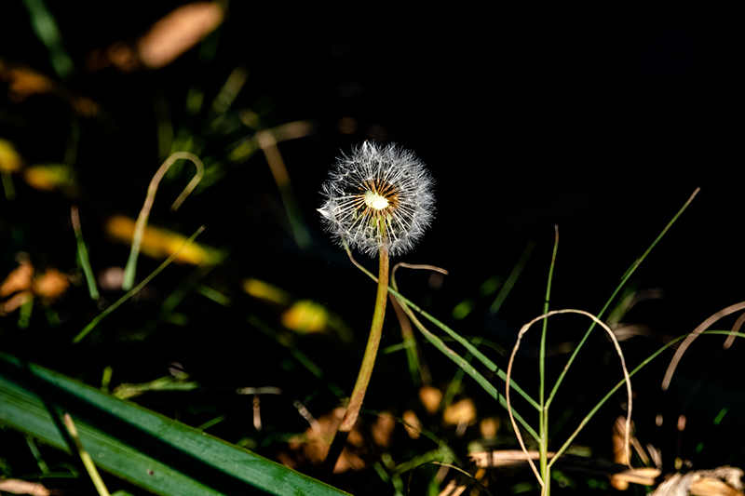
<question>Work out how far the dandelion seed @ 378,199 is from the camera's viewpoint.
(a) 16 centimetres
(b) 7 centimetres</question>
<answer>a</answer>
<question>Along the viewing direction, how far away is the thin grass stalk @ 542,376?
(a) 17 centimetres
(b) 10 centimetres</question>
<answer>a</answer>
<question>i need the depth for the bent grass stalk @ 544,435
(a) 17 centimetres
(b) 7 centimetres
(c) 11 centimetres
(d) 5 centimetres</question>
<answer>a</answer>
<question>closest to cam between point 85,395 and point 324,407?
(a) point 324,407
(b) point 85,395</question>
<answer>b</answer>
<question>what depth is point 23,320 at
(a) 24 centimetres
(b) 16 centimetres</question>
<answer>a</answer>
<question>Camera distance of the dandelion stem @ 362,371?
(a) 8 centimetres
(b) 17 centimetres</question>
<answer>b</answer>
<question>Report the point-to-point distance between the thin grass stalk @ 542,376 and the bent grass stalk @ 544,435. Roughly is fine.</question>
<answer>2 centimetres</answer>
